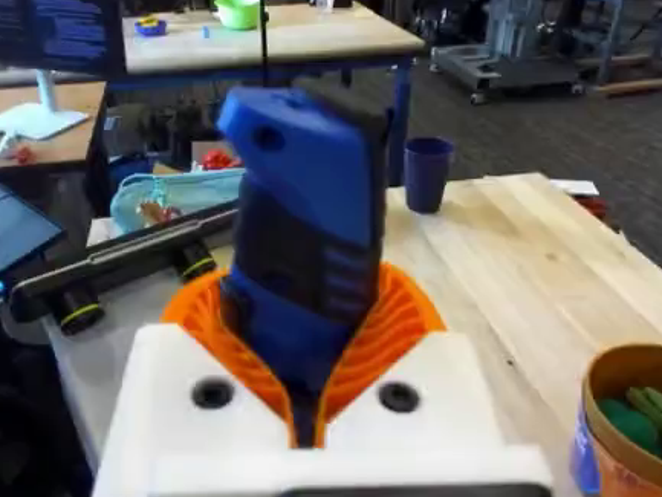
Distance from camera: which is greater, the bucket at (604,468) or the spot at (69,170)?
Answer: The spot at (69,170) lies farther out.
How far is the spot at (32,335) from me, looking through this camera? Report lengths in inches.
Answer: Roughly 10.0 in.
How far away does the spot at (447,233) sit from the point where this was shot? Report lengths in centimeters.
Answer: It's 86.9 cm away.
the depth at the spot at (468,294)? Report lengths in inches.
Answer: Close to 29.5 in.
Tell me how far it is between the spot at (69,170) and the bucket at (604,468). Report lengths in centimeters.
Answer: Close to 121.3 cm.
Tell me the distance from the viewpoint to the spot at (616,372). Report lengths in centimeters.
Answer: It's about 50.9 cm away.
